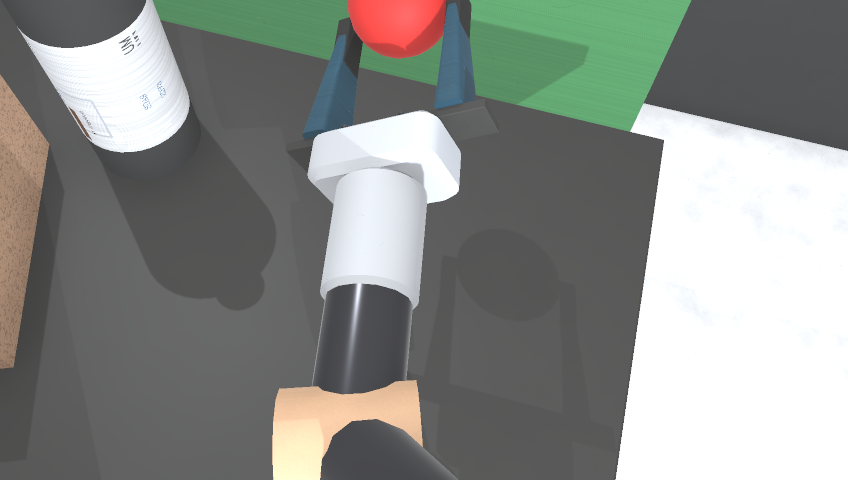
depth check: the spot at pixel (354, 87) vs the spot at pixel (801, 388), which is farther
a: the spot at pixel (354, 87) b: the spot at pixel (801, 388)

b

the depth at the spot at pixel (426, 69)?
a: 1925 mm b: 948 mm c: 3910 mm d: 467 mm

b

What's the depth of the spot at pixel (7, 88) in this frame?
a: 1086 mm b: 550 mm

b

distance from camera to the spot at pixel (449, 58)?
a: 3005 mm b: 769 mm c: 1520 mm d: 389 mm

d

